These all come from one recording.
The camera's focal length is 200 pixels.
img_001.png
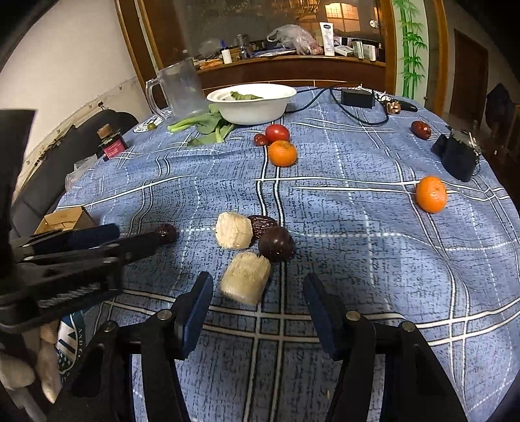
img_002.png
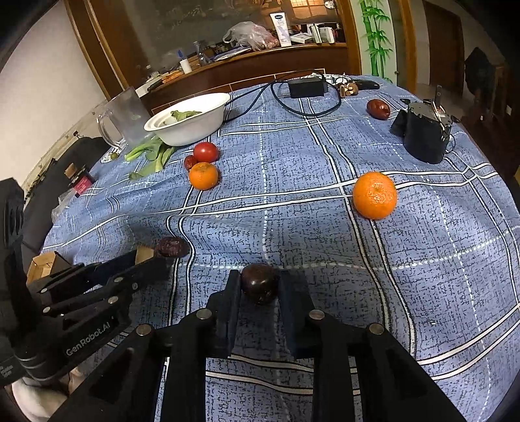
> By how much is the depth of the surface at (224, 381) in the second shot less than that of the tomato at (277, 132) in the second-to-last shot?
0.139 m
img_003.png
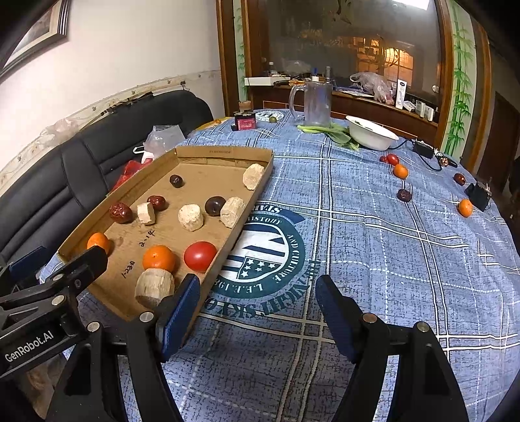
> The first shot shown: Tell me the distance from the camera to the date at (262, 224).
Around 0.150 m
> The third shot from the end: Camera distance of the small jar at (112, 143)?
Around 0.336 m
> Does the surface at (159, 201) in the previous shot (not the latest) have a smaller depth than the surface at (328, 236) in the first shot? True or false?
False
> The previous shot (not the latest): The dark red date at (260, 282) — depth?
Around 0.113 m
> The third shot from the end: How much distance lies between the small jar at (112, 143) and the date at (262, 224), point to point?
Around 0.421 m
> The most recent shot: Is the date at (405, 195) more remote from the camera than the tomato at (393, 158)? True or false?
False
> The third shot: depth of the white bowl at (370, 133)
Around 0.370 m
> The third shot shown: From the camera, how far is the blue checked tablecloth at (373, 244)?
Around 0.204 m
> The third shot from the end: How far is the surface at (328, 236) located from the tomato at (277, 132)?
Around 0.155 m
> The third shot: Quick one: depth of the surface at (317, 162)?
Around 0.340 m
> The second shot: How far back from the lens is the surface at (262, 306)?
Around 0.116 m
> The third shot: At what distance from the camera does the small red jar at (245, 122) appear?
Around 0.478 m
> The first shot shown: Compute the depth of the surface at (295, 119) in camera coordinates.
Around 0.292 m
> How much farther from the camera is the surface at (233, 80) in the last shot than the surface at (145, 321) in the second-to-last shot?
1.120 m
